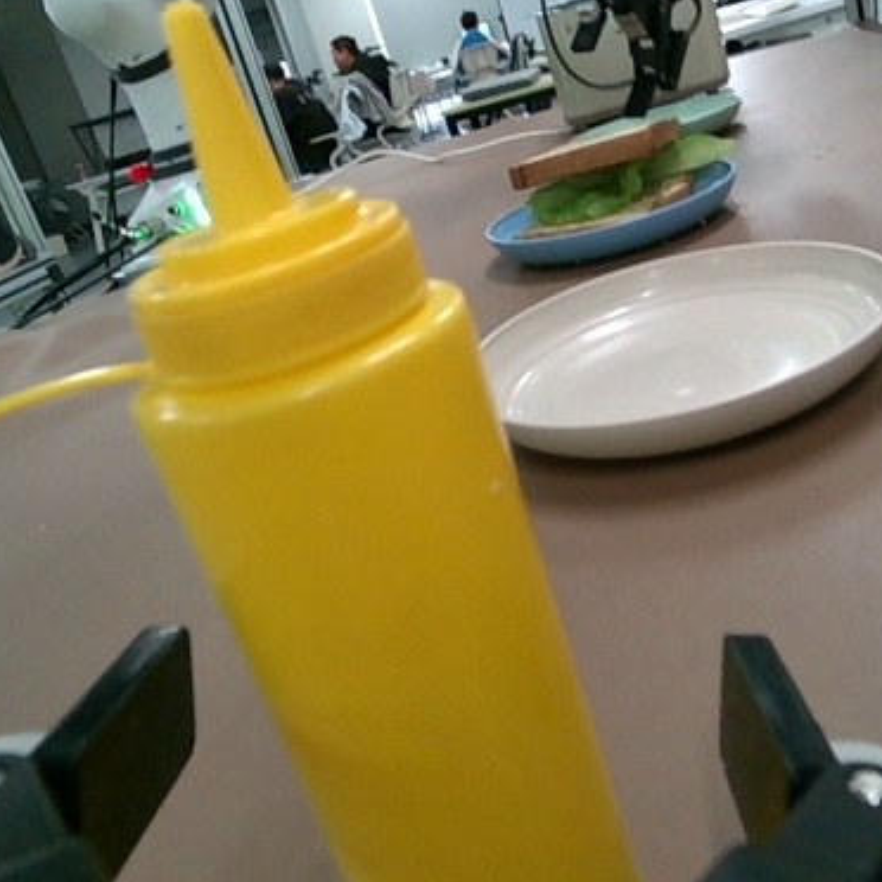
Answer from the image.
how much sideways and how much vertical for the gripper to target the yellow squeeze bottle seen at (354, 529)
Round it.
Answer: Move 1 cm left and 3 cm up.
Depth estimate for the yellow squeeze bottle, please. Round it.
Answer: 13 cm, roughly.
